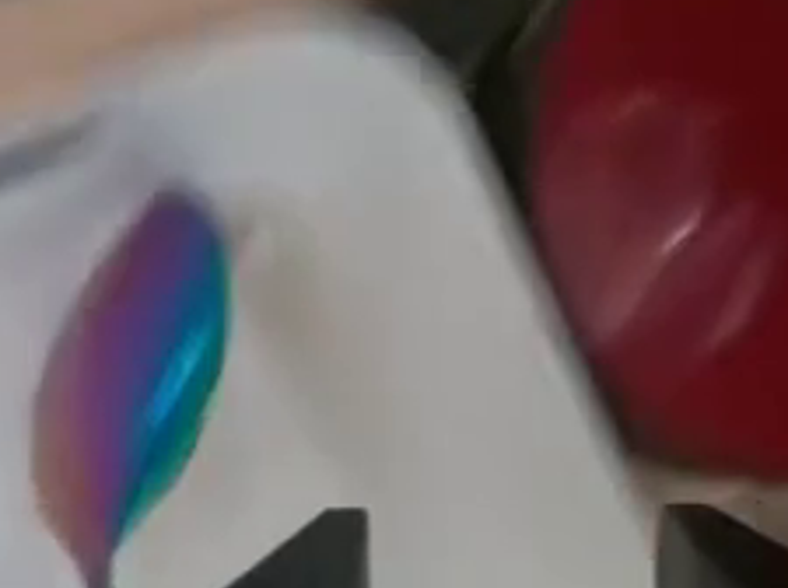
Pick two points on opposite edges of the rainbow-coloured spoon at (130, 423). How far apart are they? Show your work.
Actual size: about 2.9 cm
Edge pixels: (39, 392), (194, 446)
Apparent size = sqrt((194 - 39)^2 + (446 - 392)^2) = 164 px
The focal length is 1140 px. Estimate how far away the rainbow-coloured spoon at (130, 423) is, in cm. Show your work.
Distance = focal length * actual size / apparent size = 1140 * 2.9 / 164 = 20.2 cm
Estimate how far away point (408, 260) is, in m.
0.187
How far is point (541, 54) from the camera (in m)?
0.202
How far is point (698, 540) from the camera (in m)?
0.096
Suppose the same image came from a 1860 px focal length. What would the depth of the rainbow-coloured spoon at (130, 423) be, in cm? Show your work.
Distance = focal length * actual size / apparent size = 1860 * 2.9 / 164 = 32.9 cm
